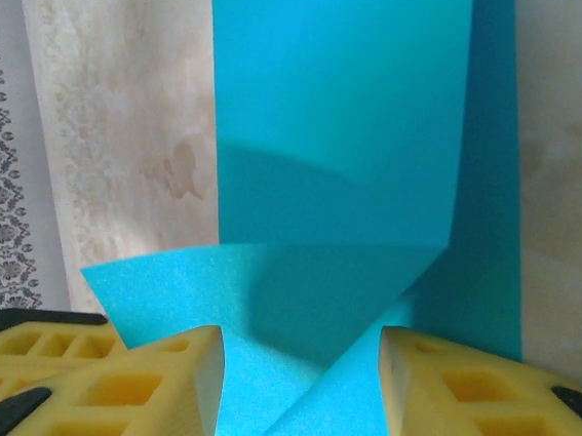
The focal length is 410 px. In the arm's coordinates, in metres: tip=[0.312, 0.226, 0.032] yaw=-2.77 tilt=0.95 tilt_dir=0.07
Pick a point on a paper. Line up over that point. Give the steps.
Paper: at (341, 128)
Where the gripper would land: (302, 346)
Error right in the picture ≈ -0.004 m
Error up in the picture ≈ 0.049 m
Picture right, in the arm's axes = (cos(yaw), sin(yaw)) = (cos(-2.77), sin(-2.77)) = (-0.932, -0.363)
Picture up, in the arm's axes = (-sin(yaw), cos(yaw)) = (0.363, -0.932)
Move = error right · picture right + error up · picture up = -0.004 · (-0.932, -0.363) + 0.049 · (0.363, -0.932) = (0.022, -0.044) m
Goal = tip + move = (0.312, 0.226) + (0.022, -0.044) = (0.334, 0.182) m
Distance to move = √(0.022² + (-0.044)²) = 0.049 m
Lined up to begin with (within 0.02 m)? 0.049 ≥ 0.02, so no
